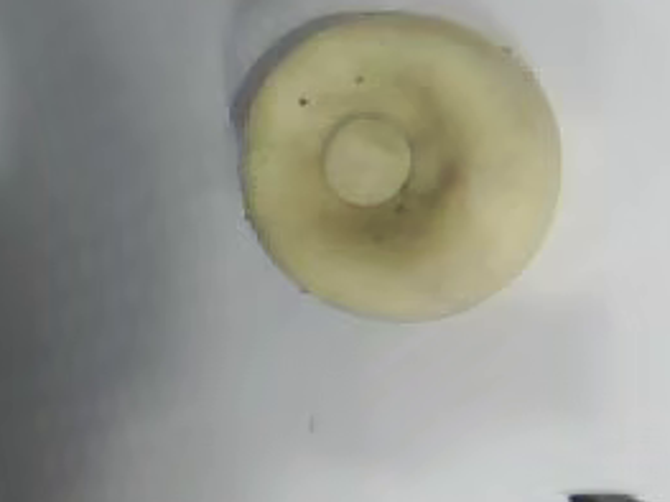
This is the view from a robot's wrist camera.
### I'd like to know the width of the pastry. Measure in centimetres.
6.1 cm.

